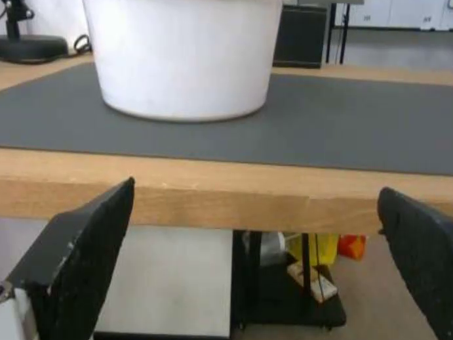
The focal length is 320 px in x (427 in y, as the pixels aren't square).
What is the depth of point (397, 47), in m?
2.926
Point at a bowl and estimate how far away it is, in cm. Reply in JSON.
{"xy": [181, 49], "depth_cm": 28.6}
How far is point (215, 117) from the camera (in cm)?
32.5
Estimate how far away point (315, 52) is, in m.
0.705
